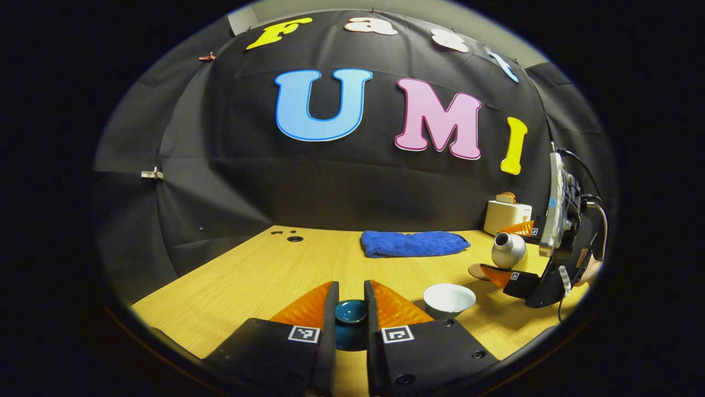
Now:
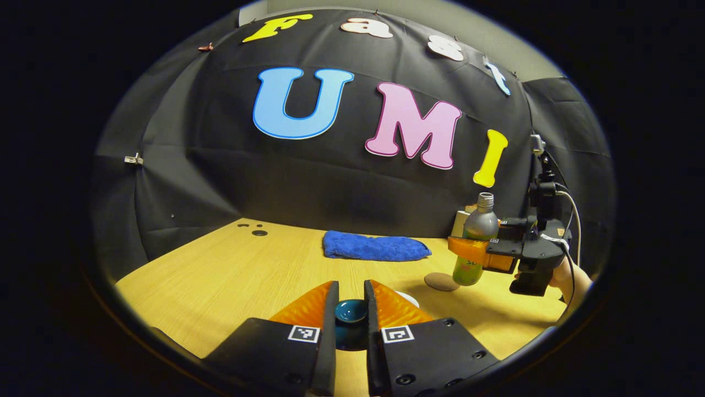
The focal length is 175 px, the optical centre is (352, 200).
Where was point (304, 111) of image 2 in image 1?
[329, 112]
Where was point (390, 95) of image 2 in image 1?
[411, 90]
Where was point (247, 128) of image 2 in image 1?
[271, 134]
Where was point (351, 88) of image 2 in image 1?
[371, 86]
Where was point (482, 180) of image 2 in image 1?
[509, 168]
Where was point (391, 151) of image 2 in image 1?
[421, 145]
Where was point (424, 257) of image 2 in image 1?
[464, 250]
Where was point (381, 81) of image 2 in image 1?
[400, 78]
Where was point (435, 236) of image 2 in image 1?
[471, 228]
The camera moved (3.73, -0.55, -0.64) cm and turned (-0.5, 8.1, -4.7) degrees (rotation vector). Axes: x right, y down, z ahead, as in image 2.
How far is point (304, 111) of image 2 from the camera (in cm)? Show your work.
Match in image 1: (329, 112)
Lens distortion: too large to triangulate
Depth by eye ~ 48.1 cm
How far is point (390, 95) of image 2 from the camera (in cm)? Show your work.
Match in image 1: (411, 90)
Lens distortion: too large to triangulate
Depth by eye ~ 50.6 cm
